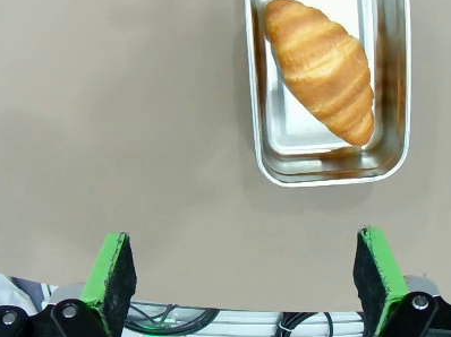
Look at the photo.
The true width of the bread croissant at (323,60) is 6.7 centimeters.
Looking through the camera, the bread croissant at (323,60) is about 30.8 centimeters away.
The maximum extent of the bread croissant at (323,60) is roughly 12.7 centimeters.
